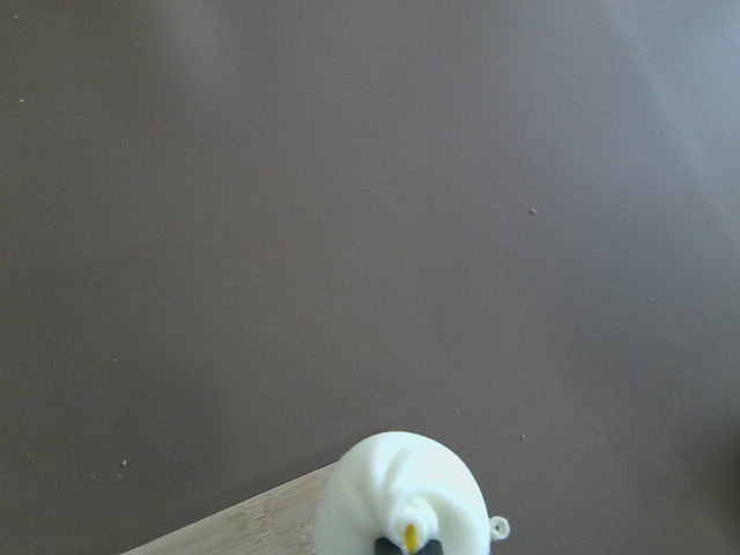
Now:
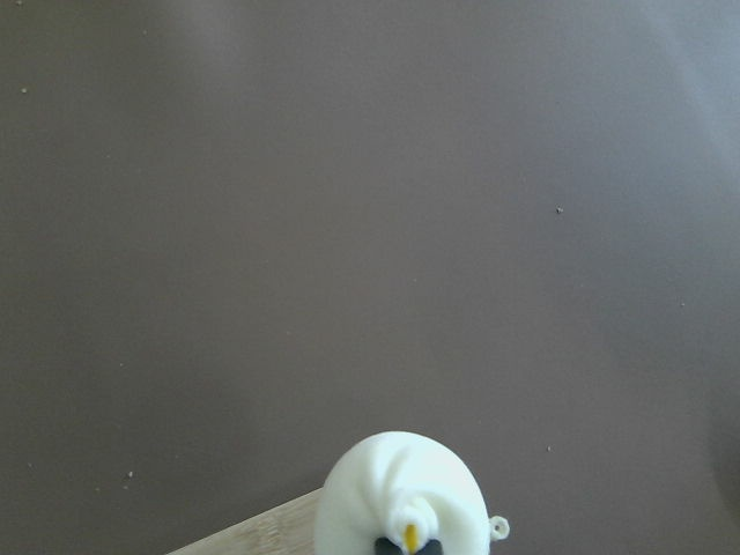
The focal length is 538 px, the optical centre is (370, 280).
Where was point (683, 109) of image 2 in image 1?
[652, 114]
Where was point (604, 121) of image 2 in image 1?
[575, 127]
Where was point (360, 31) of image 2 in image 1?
[342, 43]
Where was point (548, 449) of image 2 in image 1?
[523, 437]
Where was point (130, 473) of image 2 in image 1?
[123, 462]
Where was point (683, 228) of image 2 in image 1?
[652, 227]
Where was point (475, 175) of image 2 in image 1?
[453, 178]
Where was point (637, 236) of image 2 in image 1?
[608, 235]
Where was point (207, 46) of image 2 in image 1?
[196, 57]
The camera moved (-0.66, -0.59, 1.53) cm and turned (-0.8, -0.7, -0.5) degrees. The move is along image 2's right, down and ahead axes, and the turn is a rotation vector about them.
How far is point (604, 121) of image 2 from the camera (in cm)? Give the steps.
Match in image 1: (575, 127)
Lens distortion: small
With the camera's turn undone = (575, 127) rotated by (0.8, 0.7, 0.5) degrees = (585, 120)
Parallax in x = 585 - 604 = -19 px
Pixels from centre = 585 - 370 = 215 px
Depth = (focal length * move right - pixels from centre * move ahead) / parallax = (538 * (-0.66) - 215 * 1.53) / (-19) = (-355.08 - 328.95) / (-19) = -684.03 / (-19) = 36.0 cm
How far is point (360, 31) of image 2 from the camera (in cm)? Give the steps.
Match in image 1: (342, 43)
Lens distortion: small
With the camera's turn undone = (342, 43) rotated by (0.8, 0.7, 0.5) degrees = (351, 34)
Parallax in x = 351 - 360 = -9 px, too small to triangulate
Estimated depth ~ 34.3 cm
